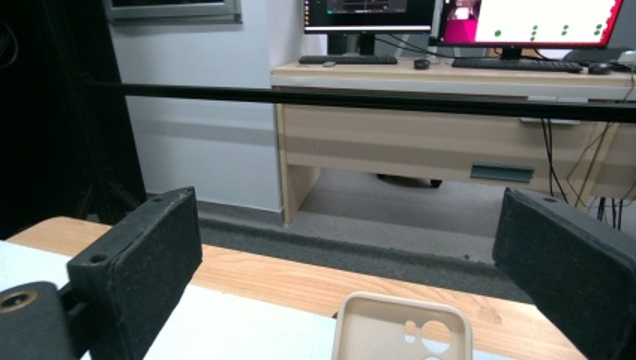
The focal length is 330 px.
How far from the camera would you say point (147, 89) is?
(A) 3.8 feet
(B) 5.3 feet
A
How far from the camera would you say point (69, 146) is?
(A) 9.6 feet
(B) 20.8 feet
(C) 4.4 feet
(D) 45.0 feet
C
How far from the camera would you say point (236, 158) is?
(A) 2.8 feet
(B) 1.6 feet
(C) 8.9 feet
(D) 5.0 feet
D
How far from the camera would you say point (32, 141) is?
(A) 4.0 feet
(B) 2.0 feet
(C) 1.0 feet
A
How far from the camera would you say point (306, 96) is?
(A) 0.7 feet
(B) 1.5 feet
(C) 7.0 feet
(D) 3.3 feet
D
